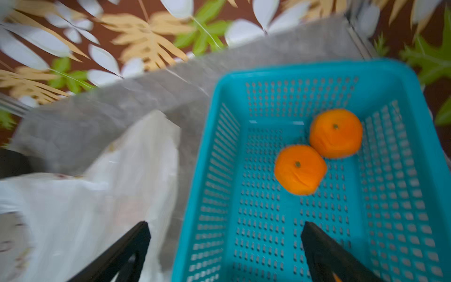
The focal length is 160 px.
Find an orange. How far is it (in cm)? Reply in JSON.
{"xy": [301, 166], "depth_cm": 23.3}
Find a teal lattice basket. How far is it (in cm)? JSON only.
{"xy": [379, 206], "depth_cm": 20.6}
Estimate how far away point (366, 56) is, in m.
0.342
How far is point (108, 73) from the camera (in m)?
0.545
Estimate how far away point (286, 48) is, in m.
0.400
